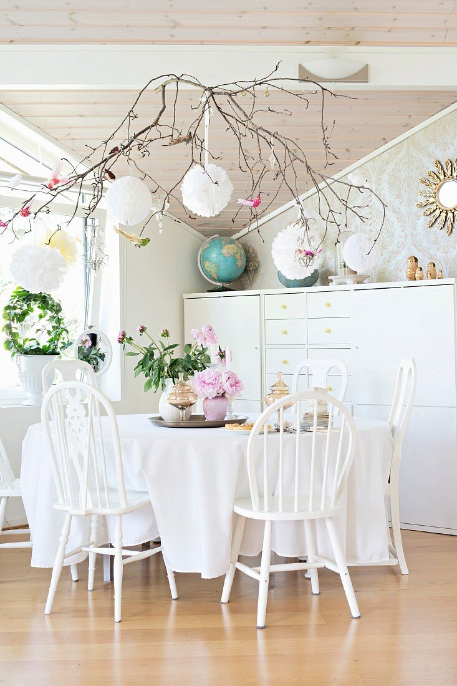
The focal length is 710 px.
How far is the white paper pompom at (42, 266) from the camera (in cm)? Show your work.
Edges: (9, 269), (67, 269)
True size ≈ 21.5 cm
Size in pixels = 67 - 9 = 58 px
Distance = focal length · true size / size in pixels = 710 · 21.5 / 58 = 263.2 cm
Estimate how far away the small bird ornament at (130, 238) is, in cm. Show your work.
Edges: (114, 229), (150, 241)
True size ≈ 12.6 cm
Size in pixels = √((150 - 114)² + (241 - 229)²) = 38 px
Distance = focal length · true size / size in pixels = 710 · 12.6 / 38 = 235.4 cm
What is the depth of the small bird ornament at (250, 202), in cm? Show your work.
Edges: (237, 202), (260, 198)
True size ≈ 8.0 cm
Size in pixels = √((260 - 237)² + (202 - 198)²) = 23 px
Distance = focal length · true size / size in pixels = 710 · 8.0 / 23 = 247.0 cm
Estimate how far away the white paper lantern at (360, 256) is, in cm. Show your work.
Edges: (360, 233), (360, 274)
True size ≈ 18.9 cm
Size in pixels = 274 - 233 = 41 px
Distance = focal length · true size / size in pixels = 710 · 18.9 / 41 = 327.3 cm
